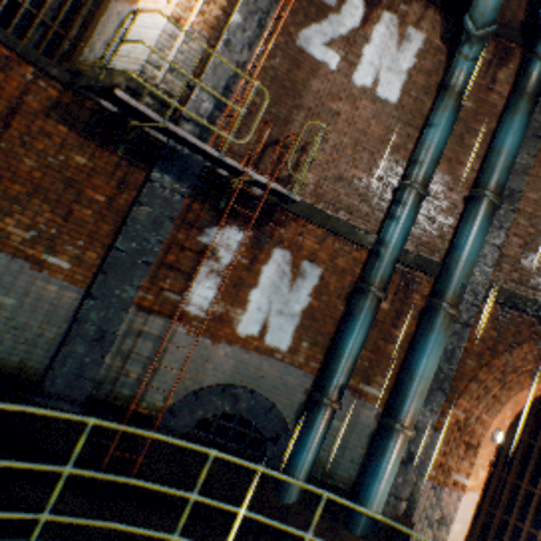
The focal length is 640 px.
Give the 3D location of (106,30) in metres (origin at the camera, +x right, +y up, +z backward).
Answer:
(-2.93, 4.50, -12.21)

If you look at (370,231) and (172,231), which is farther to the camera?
(370,231)

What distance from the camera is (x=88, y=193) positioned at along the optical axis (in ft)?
32.9

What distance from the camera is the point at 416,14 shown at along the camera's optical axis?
38.6 feet

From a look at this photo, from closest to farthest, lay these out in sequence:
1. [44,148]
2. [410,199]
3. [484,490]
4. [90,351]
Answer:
[44,148], [90,351], [410,199], [484,490]

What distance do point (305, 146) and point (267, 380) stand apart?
13.7 ft

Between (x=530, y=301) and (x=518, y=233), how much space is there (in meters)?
1.29

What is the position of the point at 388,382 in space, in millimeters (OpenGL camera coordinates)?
(2159, -1950, -11231)

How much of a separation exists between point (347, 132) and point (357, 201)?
4.29 feet

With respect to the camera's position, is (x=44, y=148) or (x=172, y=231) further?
(x=172, y=231)

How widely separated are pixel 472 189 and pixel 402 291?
2235 millimetres

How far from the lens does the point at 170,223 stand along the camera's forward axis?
10.5 metres

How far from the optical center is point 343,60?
11489mm

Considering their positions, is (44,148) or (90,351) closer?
(44,148)

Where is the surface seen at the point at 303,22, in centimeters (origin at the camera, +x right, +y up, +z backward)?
(64, 449, -1121)

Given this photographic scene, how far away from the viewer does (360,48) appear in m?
11.6

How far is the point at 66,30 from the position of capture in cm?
1222

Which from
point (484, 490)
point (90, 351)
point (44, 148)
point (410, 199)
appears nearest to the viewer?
point (44, 148)

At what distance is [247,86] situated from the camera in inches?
431

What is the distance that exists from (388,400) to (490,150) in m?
4.91

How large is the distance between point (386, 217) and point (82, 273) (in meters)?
5.16

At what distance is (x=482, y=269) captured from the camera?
1100cm

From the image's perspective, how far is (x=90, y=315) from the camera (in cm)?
1018
